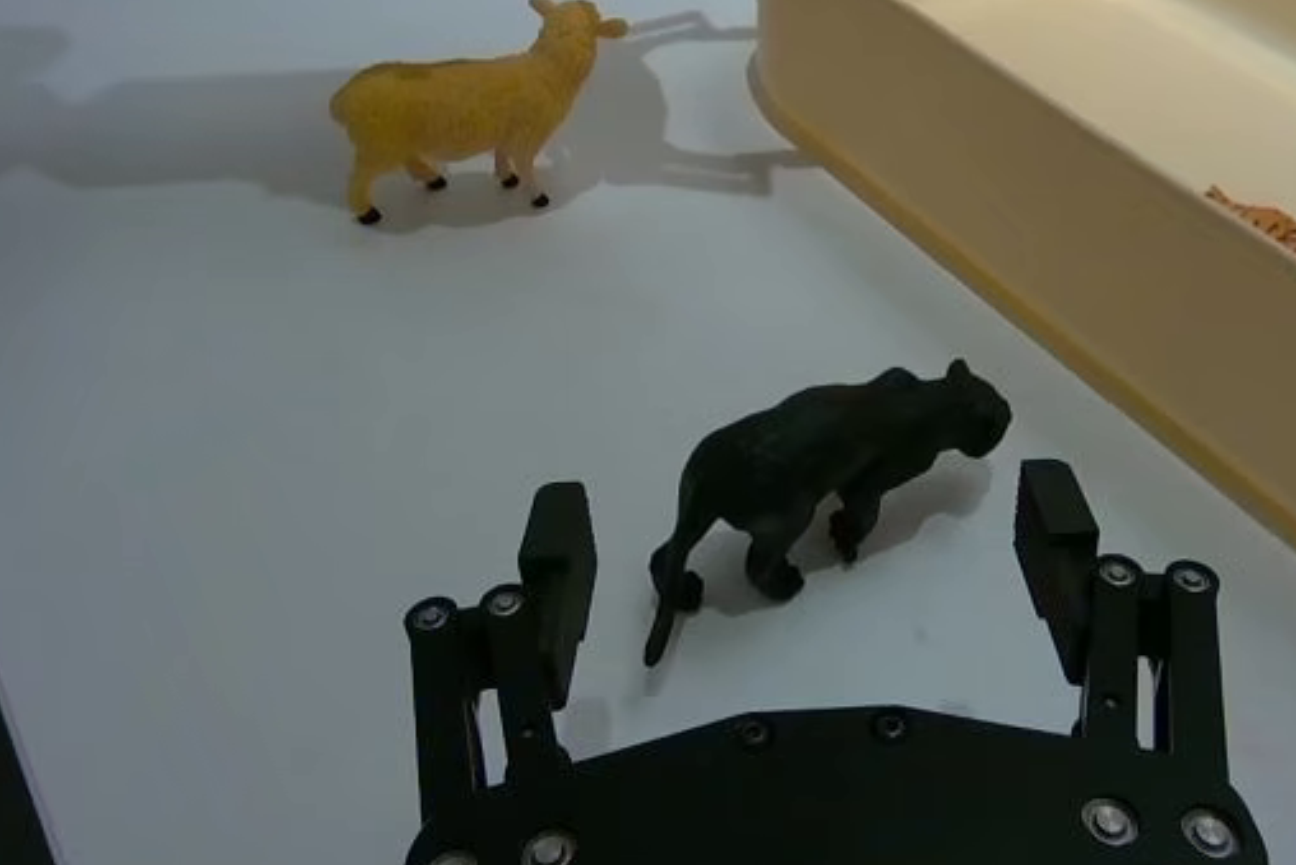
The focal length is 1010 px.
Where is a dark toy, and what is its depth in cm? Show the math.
Location: (853, 440)
Endpoints: (652, 565), (997, 393)
Span in the image = √((997 − 652)² + (565 − 393)²) = 385 px
Physical span ≈ 9.2 cm
Distance = focal length × physical span / span in the image = 1010 × 9.2 / 385 = 24.1 cm
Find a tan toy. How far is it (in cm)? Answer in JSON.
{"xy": [412, 116], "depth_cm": 29.4}
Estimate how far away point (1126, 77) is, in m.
0.44
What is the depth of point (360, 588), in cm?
23.6
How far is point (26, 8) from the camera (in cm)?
39.2
